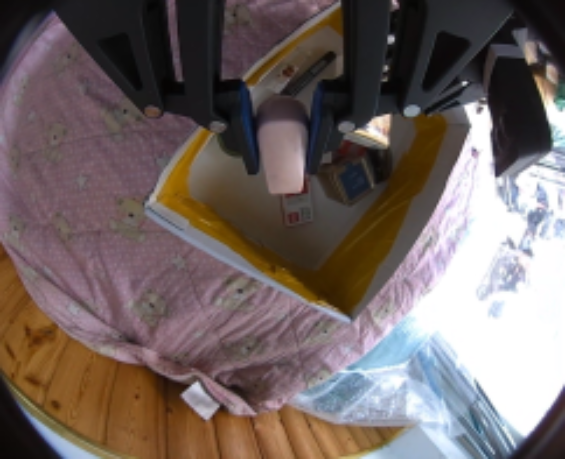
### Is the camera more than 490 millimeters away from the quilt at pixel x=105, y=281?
no

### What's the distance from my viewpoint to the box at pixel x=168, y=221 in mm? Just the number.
132

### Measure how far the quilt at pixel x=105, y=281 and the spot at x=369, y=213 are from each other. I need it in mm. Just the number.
386

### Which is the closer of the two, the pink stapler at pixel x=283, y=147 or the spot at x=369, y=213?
pink stapler at pixel x=283, y=147

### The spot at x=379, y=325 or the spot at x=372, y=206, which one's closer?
spot at x=372, y=206

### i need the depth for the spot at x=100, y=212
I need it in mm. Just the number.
206

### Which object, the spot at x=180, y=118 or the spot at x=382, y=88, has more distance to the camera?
spot at x=180, y=118

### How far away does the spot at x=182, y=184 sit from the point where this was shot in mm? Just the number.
213

